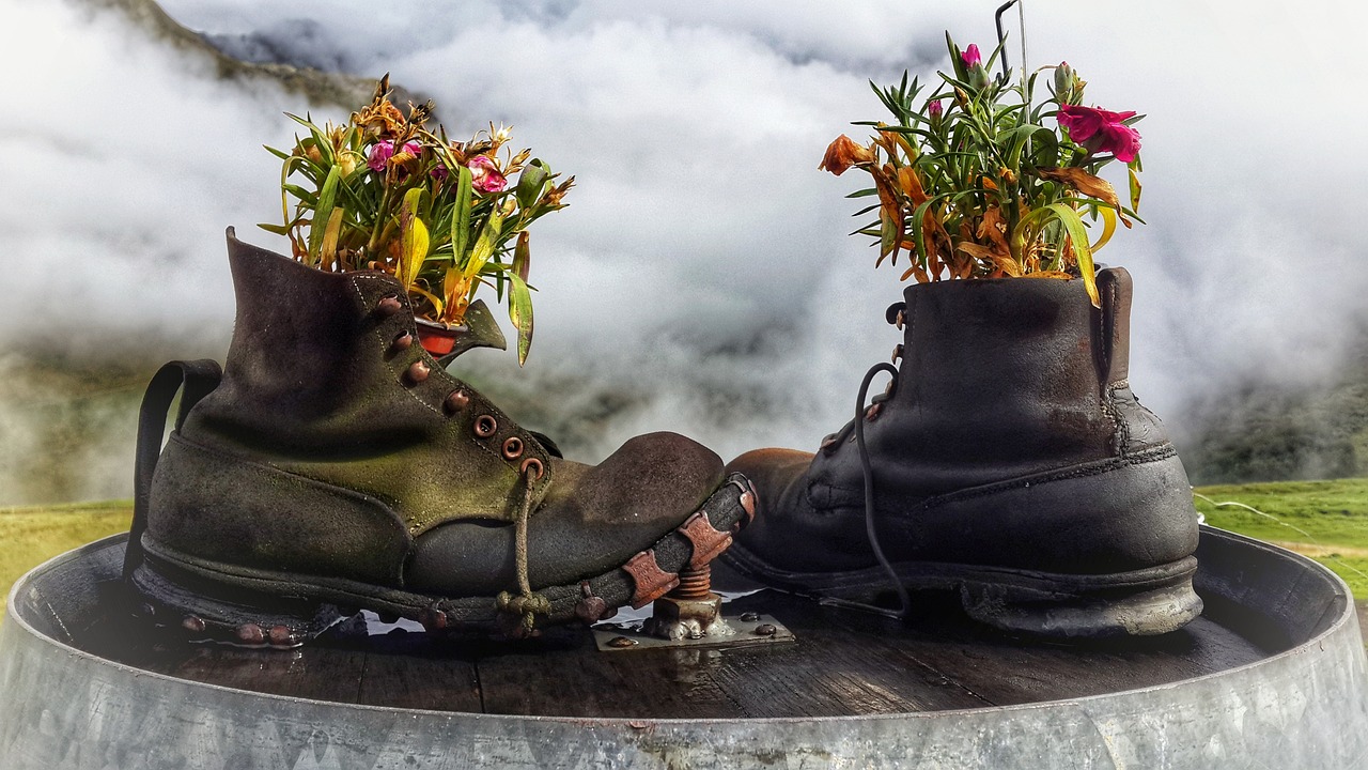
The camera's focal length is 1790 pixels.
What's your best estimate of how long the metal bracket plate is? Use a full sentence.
In real life, the metal bracket plate is about 3.8 inches long.
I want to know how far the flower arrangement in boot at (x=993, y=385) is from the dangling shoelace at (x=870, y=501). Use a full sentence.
The dangling shoelace at (x=870, y=501) lies at a distance from the flower arrangement in boot at (x=993, y=385) of about 3.5 inches.
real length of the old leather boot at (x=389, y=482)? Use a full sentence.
The true length of the old leather boot at (x=389, y=482), not its pixel size, is 11.1 inches.
